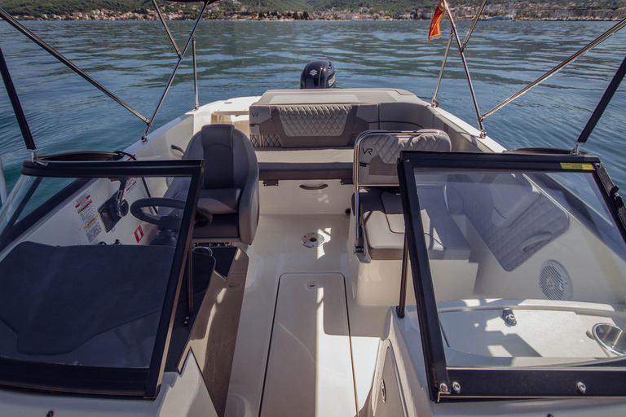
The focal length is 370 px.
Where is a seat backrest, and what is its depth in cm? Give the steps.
Pixel: (310, 125)
Edges: (252, 134), (376, 116)
Apparent size = sqrt((376 - 252)^2 + (134 - 116)^2) = 125 px
Actual size ≈ 105.7 cm
Distance from the camera = focal length * actual size / apparent size = 370 * 105.7 / 125 = 312.9 cm
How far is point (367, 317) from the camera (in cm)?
190.2
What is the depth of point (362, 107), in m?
3.091
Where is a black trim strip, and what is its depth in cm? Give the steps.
Pixel: (422, 283)
Edges: (403, 155), (437, 400)
Apparent size = sqrt((437 - 403)^2 + (400 - 155)^2) = 247 px
Actual size ≈ 62.3 cm
Distance from the camera = focal length * actual size / apparent size = 370 * 62.3 / 247 = 93.3 cm
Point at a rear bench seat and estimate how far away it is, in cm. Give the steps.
Pixel: (329, 116)
Edges: (251, 123), (425, 107)
Apparent size = sqrt((425 - 251)^2 + (123 - 107)^2) = 175 px
Actual size ≈ 147.6 cm
Distance from the camera = focal length * actual size / apparent size = 370 * 147.6 / 175 = 312.1 cm
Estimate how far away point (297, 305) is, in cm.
197.7
